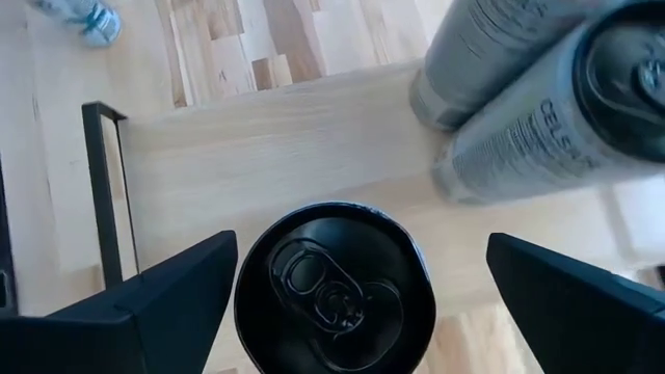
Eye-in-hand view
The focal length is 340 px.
the Arctic Vibe can @ (566, 134) lateral displacement relative to the gripper: 63 mm right
horizontal and vertical fingertip correction for the black lid @ (619, 53): 78 mm right, 58 mm up
distance from camera to the black lid @ (619, 53): 105 mm
the Arctic Vibe can @ (566, 134) z distance from camera: 109 mm
